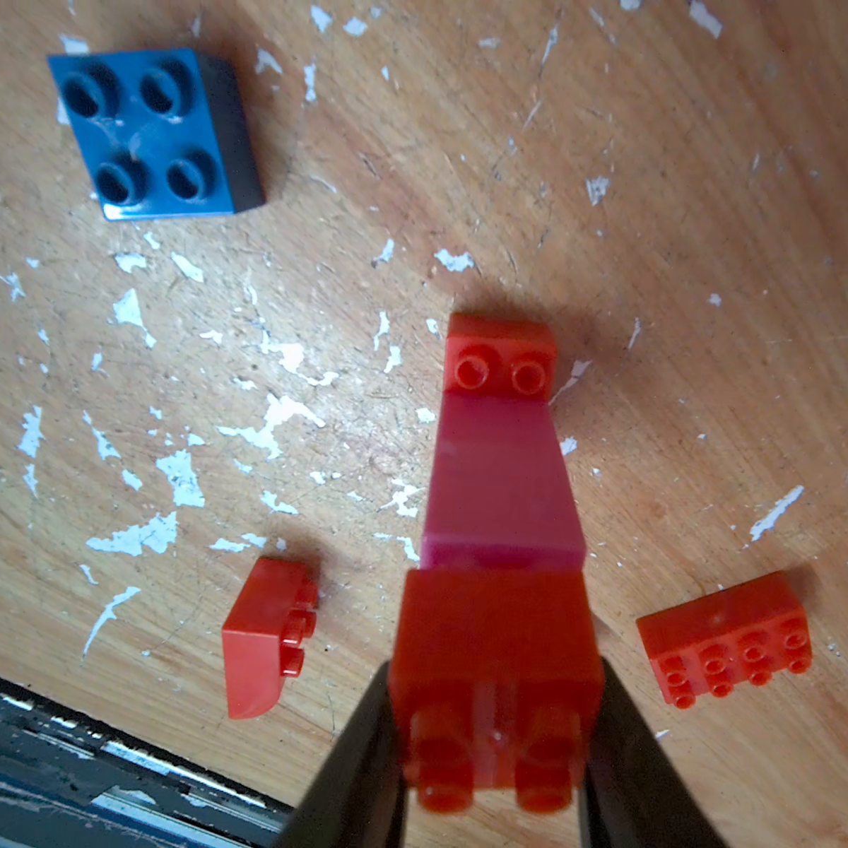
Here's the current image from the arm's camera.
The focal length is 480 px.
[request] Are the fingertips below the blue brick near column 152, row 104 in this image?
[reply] yes
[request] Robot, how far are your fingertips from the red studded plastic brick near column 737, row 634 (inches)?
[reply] 5.5
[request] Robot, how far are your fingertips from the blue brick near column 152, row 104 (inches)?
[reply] 5.4
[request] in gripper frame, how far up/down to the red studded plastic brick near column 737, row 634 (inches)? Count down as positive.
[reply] 2.8
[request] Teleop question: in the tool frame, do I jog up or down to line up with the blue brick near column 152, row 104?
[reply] up
